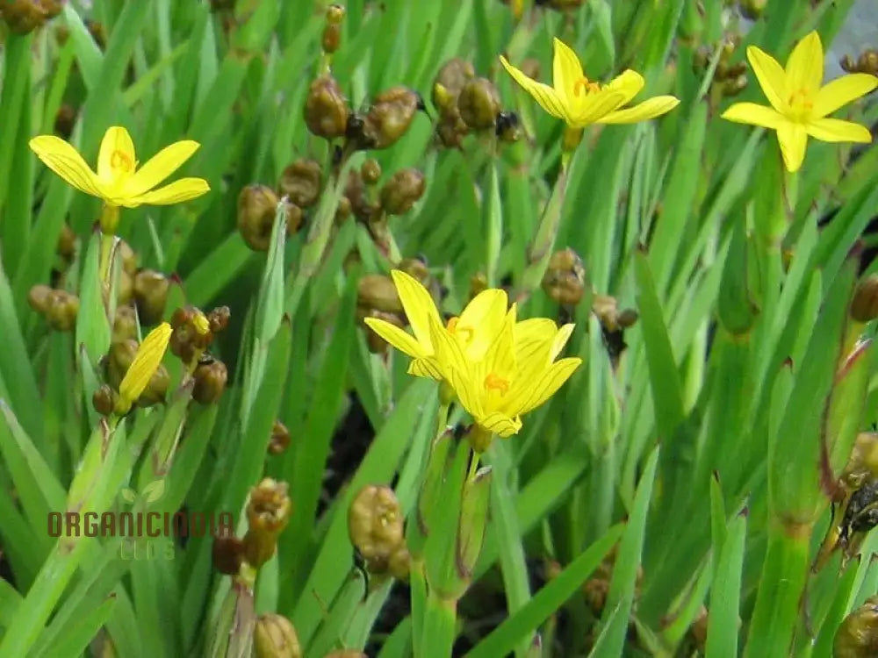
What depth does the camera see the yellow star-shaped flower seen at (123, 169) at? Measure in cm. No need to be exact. 25
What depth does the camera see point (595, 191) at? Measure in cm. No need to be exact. 32
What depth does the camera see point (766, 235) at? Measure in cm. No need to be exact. 26
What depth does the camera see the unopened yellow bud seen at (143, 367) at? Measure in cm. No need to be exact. 21
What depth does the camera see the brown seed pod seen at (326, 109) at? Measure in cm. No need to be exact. 25
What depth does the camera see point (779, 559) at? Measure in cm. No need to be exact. 19
